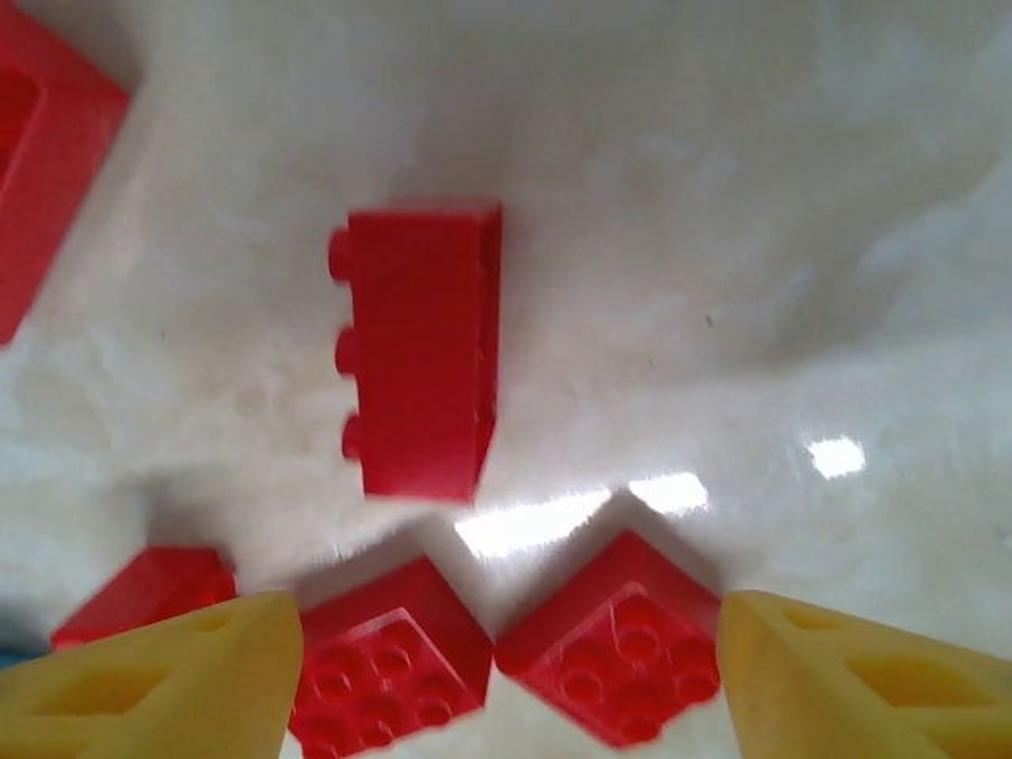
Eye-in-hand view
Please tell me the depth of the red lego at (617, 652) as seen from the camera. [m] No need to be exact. 0.12 meters
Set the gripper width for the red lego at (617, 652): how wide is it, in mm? 41 millimeters
